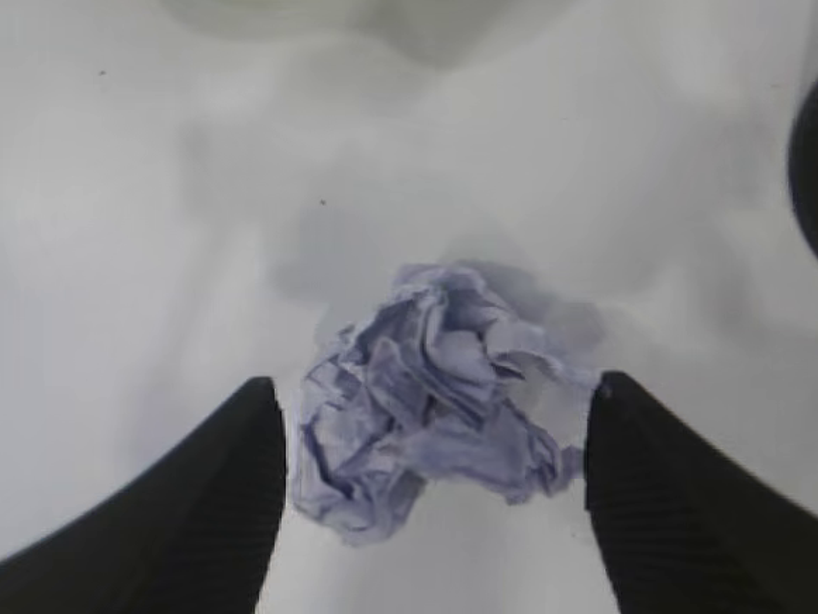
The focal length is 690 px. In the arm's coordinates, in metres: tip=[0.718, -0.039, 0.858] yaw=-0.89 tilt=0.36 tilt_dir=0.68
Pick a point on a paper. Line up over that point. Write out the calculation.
Paper: pixel (435, 418)
Going straight down, the gripper lands at: (428, 362)
Gap right in the image: about 0.001 m
Gap up in the image: about -0.010 m
Image right, in the arm's axes = (cos(yaw), sin(yaw)) = (cos(-0.89), sin(-0.89)) = (0.629, -0.777)
Image up, in the arm's axes = (-sin(yaw), cos(yaw)) = (0.777, 0.629)
Move = gap right * image right + gap up * image up = 0.001 * (0.629, -0.777) + (-0.010) * (0.777, 0.629) = (-0.007, -0.007) m
Goal = tip + move = (0.718, -0.039) + (-0.007, -0.007) = (0.711, -0.046) m
Distance to move = sqrt((-0.007)^2 + (-0.007)^2) = 0.010 m
Lined up before the move (within 0.02 m)? 0.010 < 0.02, so yes
